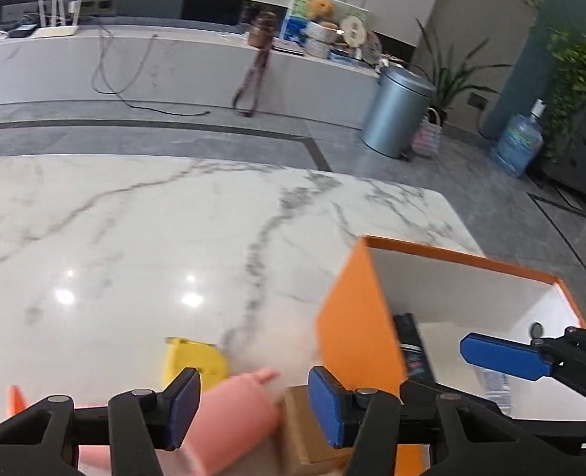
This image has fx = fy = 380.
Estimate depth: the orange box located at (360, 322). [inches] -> 11.2 inches
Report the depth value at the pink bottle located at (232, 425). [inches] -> 9.0 inches
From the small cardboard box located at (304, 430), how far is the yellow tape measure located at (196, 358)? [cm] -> 10.8 centimeters
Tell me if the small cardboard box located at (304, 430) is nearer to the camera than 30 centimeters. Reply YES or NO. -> YES
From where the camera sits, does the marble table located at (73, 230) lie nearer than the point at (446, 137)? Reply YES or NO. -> YES
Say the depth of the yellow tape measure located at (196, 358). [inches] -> 11.4 inches
